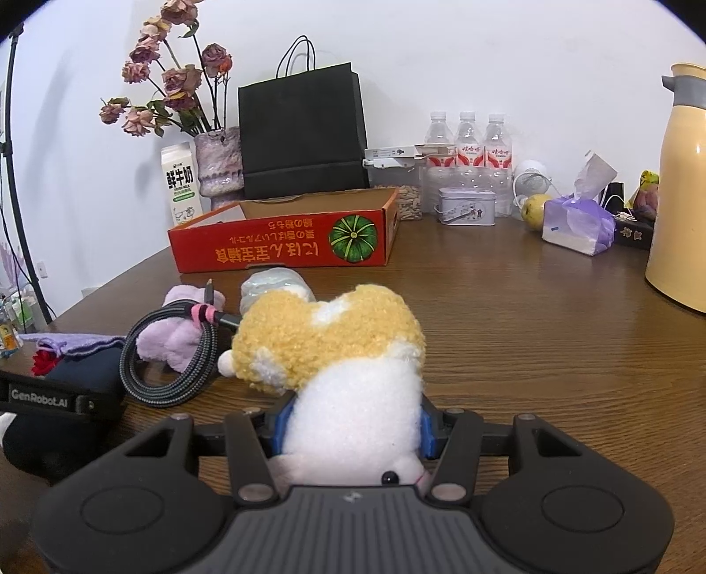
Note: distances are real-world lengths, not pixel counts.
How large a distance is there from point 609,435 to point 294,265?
380 mm

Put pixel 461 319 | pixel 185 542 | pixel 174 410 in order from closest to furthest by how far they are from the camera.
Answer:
pixel 185 542, pixel 174 410, pixel 461 319

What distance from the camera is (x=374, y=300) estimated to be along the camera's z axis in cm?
13.5

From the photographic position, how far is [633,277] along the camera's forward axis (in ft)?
1.064

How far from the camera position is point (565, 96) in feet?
1.595

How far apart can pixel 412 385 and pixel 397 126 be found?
66.8cm

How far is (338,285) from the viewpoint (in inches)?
13.89

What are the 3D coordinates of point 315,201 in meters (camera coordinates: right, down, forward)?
(-0.073, -0.219, 0.586)

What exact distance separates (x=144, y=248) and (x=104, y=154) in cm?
37.3

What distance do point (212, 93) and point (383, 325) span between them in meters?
0.655

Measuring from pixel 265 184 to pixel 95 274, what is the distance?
0.905 metres

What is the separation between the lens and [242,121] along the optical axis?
55.9 cm

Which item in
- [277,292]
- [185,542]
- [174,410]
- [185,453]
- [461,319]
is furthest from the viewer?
[461,319]

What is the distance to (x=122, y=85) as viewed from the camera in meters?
0.612

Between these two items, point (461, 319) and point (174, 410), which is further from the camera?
point (461, 319)

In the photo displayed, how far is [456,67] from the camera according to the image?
520 millimetres

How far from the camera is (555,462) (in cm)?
5.9

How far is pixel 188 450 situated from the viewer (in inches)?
2.78

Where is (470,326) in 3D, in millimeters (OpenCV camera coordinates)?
(96, 7, 259)

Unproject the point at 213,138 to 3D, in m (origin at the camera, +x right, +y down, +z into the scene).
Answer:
(-0.295, -0.375, 0.566)

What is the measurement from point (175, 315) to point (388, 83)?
63.9cm

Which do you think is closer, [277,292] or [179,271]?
[277,292]

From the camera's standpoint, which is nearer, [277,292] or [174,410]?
[277,292]
